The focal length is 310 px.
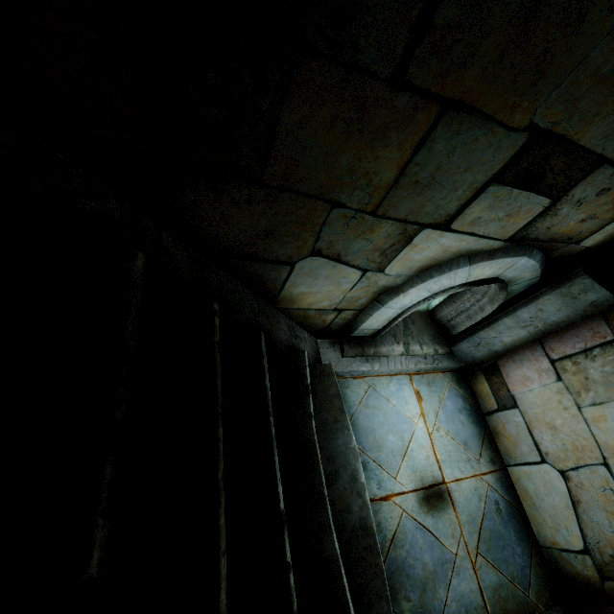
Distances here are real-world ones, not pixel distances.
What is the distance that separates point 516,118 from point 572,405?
7.11 feet

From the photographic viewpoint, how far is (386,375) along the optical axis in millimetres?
2729

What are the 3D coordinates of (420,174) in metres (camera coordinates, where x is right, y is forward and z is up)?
(0.47, 1.27, 0.55)

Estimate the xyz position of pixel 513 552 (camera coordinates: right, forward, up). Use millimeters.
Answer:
(1561, 2318, -1851)

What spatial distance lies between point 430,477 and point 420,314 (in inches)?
55.6

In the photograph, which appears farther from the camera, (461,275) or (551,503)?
(551,503)

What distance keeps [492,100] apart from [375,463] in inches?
88.6

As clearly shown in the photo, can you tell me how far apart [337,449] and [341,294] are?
39.6 inches

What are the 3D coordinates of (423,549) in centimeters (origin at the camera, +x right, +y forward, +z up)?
(80, 210, -166)

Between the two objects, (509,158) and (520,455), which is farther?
(520,455)

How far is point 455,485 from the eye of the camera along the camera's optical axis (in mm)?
2424

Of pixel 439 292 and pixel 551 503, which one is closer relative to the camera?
pixel 439 292

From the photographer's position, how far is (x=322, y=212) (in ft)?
4.48

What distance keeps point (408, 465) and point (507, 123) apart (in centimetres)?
227

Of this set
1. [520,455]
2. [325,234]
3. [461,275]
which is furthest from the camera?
[520,455]

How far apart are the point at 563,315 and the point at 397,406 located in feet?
4.54

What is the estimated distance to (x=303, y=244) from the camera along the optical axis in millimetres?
1530

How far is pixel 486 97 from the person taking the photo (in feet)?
3.39

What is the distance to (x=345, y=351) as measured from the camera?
8.14ft

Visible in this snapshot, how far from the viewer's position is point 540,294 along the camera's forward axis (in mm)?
2229

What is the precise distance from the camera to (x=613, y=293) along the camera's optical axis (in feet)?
6.78

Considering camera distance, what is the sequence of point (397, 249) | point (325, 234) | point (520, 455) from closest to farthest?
point (325, 234)
point (397, 249)
point (520, 455)

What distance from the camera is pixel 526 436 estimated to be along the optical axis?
100 inches
